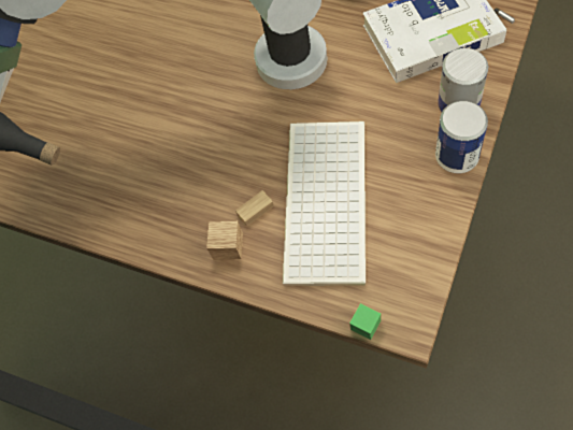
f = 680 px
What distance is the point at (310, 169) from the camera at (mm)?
1148
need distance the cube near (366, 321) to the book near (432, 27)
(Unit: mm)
573
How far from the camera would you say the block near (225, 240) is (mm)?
1075
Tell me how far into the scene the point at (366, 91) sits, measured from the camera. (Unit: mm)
1226
